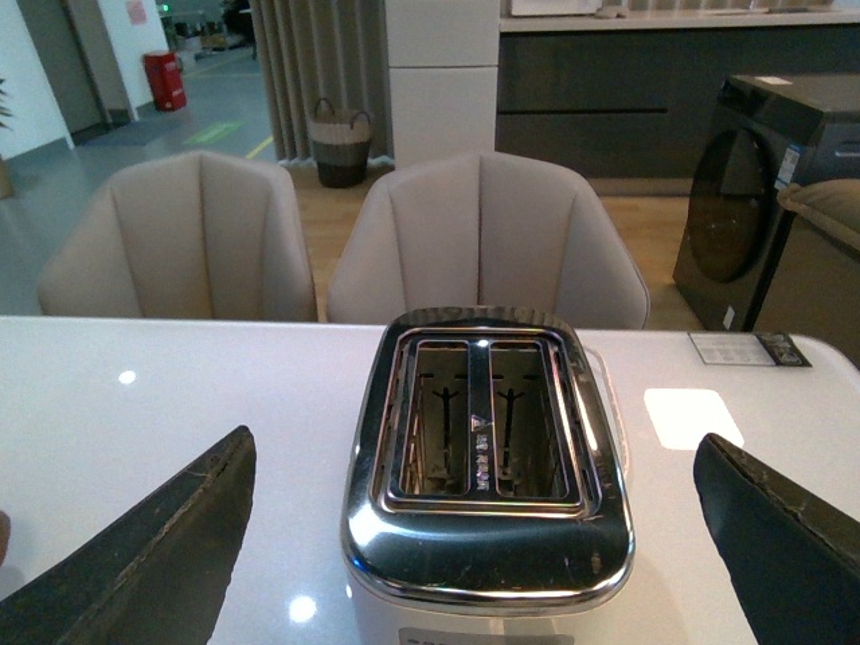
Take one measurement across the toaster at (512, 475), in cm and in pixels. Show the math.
Real size ≈ 14.7 cm
Endpoints: (348, 475), (622, 475)
Size in pixels = 622 - 348 = 274 px
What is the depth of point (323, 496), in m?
0.51
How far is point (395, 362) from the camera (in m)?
0.38
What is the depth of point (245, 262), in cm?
93.6
